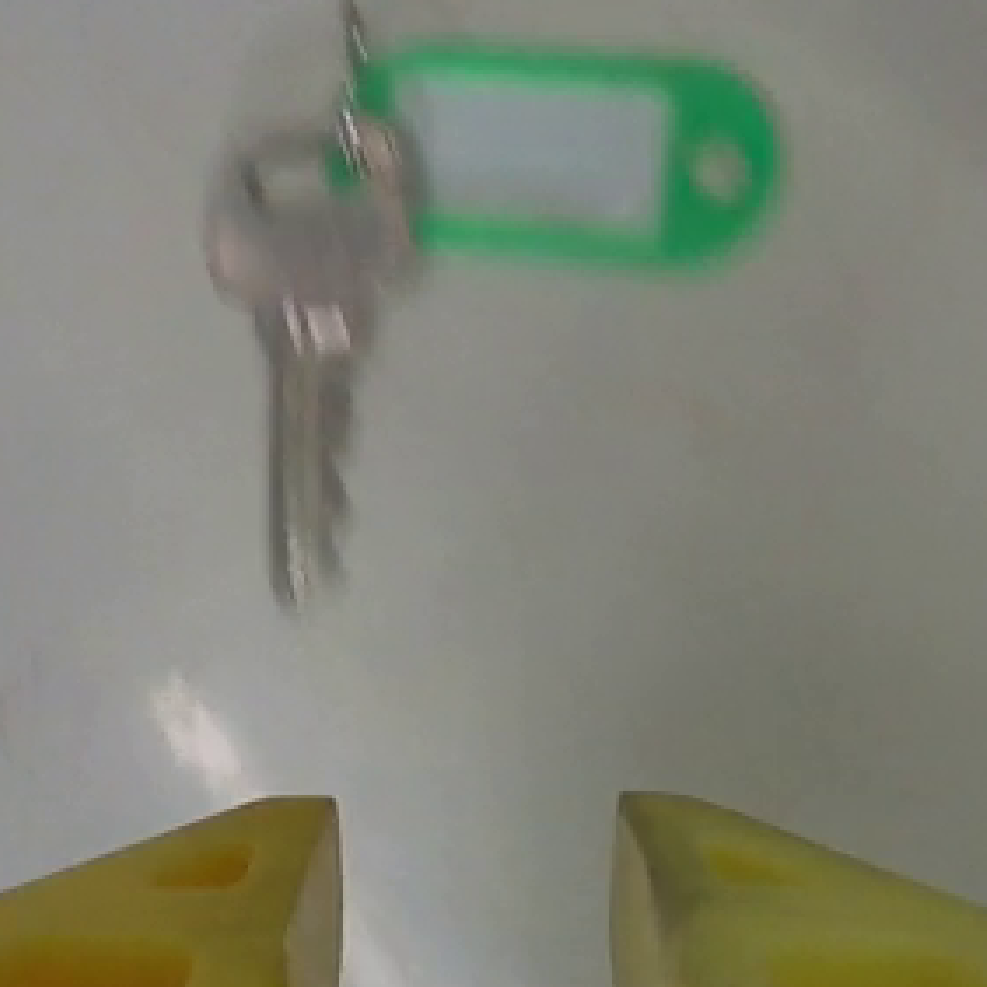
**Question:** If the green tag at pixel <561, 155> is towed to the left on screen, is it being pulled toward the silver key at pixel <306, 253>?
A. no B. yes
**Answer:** B

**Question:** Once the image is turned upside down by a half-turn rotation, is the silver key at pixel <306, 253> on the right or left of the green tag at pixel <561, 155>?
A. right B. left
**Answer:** A

